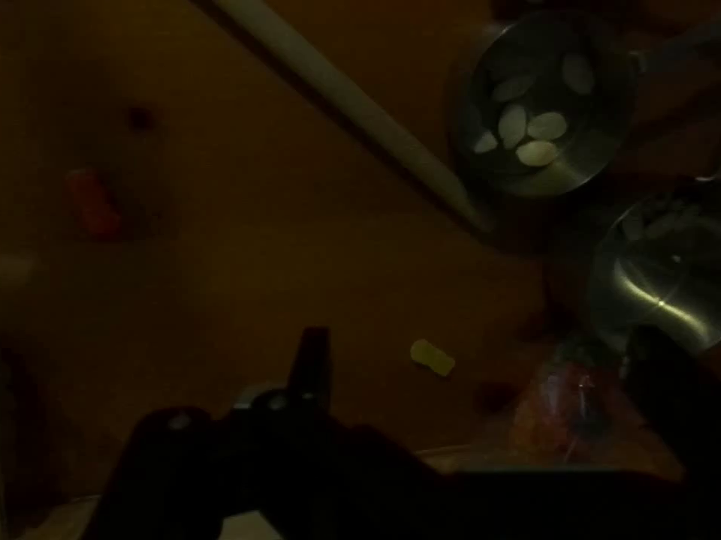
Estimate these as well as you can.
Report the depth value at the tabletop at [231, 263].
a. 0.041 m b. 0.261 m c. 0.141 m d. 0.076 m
b
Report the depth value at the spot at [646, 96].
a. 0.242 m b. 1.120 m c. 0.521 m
a
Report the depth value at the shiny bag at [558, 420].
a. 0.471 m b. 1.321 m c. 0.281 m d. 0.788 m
c
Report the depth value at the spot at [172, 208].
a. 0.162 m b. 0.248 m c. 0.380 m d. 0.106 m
b
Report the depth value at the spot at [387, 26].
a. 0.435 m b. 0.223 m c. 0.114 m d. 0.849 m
b
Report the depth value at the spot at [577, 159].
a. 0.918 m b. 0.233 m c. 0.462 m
b
